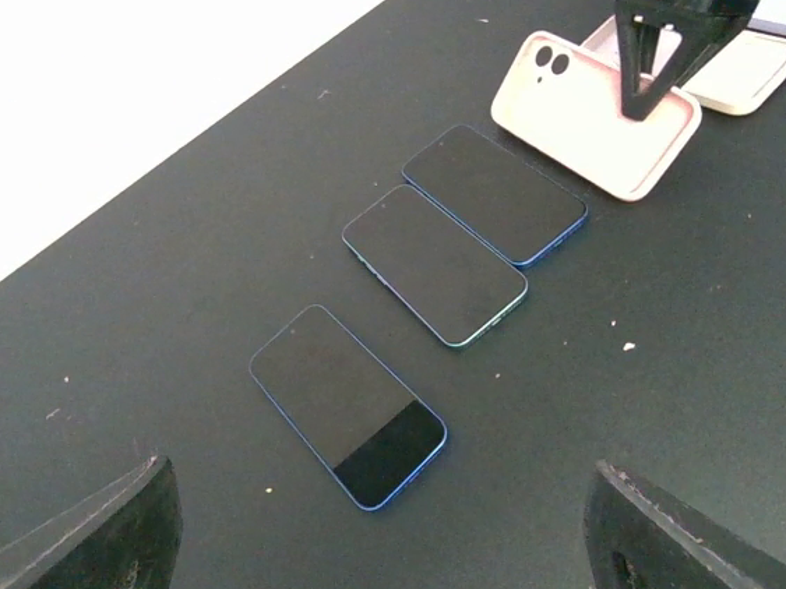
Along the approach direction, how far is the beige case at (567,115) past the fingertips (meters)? 0.366 meters.
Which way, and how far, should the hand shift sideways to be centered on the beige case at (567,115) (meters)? Right by 0.137 meters.
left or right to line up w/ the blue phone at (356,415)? Left.
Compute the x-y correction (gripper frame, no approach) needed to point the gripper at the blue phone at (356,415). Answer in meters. Left by 0.018 meters and down by 0.146 meters.
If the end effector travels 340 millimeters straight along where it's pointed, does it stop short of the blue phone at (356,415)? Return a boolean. False
